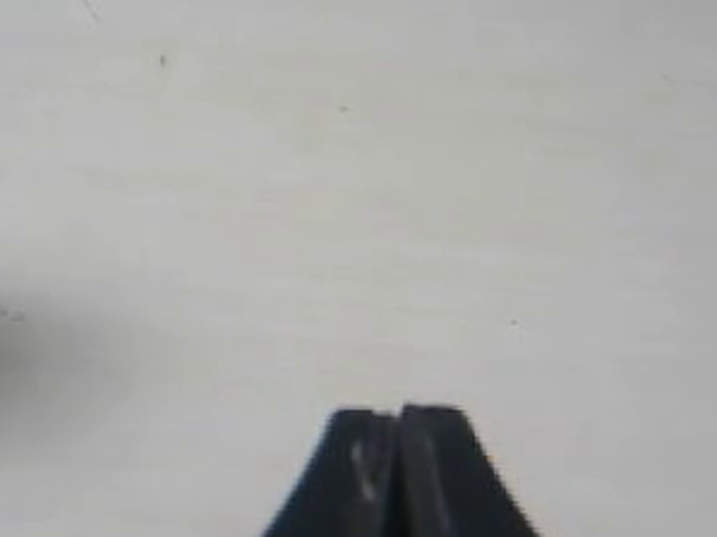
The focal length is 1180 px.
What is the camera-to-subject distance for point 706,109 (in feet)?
1.715

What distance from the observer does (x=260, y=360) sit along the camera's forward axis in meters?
0.378

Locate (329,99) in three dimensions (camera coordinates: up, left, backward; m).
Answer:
(0.073, 0.012, -0.504)

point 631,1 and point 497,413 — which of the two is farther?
point 631,1

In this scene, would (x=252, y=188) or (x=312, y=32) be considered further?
(x=312, y=32)

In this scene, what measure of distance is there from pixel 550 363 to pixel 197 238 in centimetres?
13.2

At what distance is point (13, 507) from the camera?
329mm

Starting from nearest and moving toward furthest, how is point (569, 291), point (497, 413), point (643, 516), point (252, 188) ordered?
point (643, 516), point (497, 413), point (569, 291), point (252, 188)

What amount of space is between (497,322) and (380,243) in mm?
56

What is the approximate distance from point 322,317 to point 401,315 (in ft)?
0.087

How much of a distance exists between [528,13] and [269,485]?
1.080 feet

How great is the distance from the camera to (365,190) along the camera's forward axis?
453 millimetres

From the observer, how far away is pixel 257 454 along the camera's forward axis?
1.141 feet

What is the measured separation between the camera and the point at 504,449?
0.356m

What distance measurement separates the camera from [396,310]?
40.1cm

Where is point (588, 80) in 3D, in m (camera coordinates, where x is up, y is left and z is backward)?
(0.087, -0.106, -0.536)

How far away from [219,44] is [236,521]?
0.268 metres

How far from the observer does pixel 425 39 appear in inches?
21.80

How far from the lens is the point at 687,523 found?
340 millimetres

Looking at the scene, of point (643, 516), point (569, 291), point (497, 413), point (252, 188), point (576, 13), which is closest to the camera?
point (643, 516)

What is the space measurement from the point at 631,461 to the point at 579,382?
0.034 metres

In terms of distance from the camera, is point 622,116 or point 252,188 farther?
point 622,116

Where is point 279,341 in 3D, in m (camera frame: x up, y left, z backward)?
(-0.023, 0.025, -0.385)
